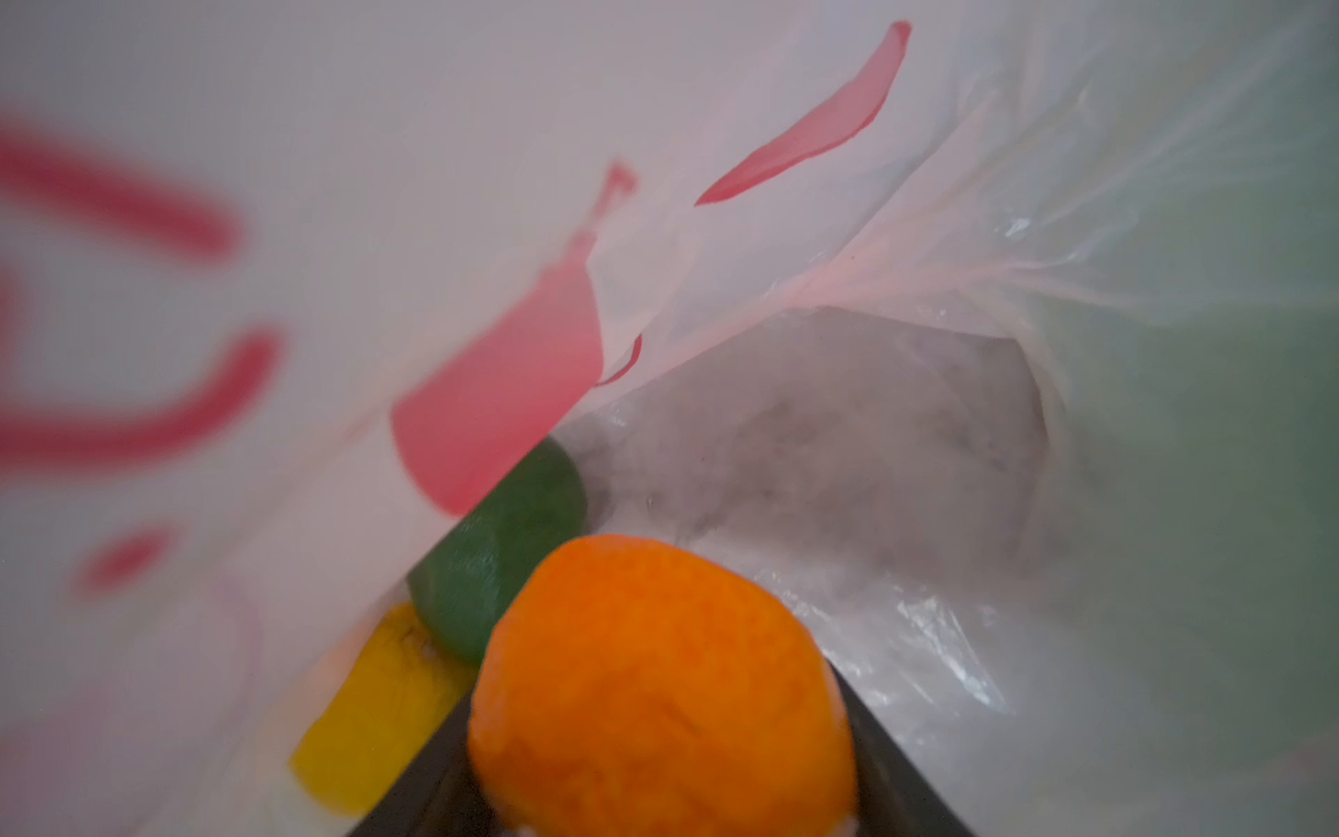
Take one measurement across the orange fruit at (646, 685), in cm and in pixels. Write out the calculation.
Actual size ~ 5.3 cm
Opposite edges: (476, 685), (835, 685)
Size in the image = 835 - 476 = 359 px
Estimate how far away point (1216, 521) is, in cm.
15.5
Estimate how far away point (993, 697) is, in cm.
15.8
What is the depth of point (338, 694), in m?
0.161
